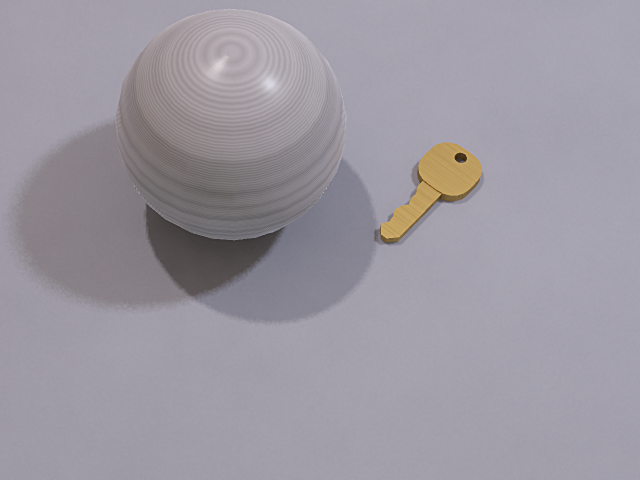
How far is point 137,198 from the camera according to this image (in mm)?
409

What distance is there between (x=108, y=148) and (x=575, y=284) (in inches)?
5.96

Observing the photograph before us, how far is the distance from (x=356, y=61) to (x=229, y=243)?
0.08 m

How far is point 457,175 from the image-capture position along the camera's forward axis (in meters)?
0.41

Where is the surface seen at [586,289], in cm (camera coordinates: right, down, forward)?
(8.1, 1.5, 40.0)

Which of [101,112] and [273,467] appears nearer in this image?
[273,467]

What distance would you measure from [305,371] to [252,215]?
5.0cm

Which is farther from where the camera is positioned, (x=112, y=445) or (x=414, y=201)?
(x=414, y=201)

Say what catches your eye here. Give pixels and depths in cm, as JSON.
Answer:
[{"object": "ball", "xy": [230, 124], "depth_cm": 35.1}]

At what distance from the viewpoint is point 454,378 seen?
1.256ft

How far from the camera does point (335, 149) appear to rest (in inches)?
14.64

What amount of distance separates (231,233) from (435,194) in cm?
7.3

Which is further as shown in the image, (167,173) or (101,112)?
(101,112)

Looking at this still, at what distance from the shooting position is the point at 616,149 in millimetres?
428

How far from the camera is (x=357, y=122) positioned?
428 millimetres

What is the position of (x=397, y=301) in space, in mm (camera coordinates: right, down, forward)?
(23, 18, 395)

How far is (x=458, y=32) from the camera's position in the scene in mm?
450

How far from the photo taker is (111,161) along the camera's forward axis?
0.41m
